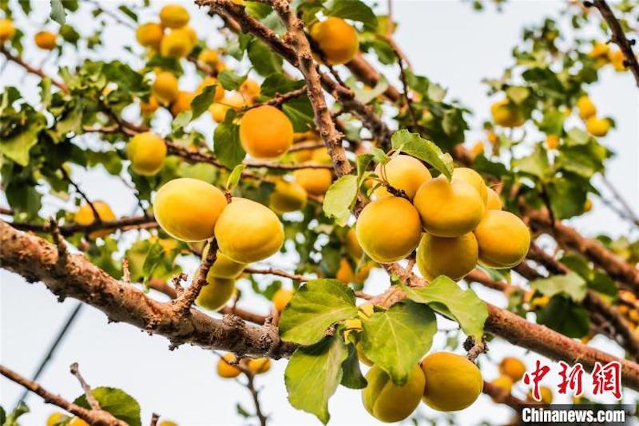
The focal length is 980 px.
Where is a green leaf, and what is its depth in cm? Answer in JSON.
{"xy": [398, 337], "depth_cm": 57.0}
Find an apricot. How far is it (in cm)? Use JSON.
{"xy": [188, 208], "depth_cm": 61.9}
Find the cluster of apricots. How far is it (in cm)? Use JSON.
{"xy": [440, 221], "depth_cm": 59.7}
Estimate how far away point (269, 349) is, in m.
0.64
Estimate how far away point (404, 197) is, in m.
0.62
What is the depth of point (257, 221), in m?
0.62
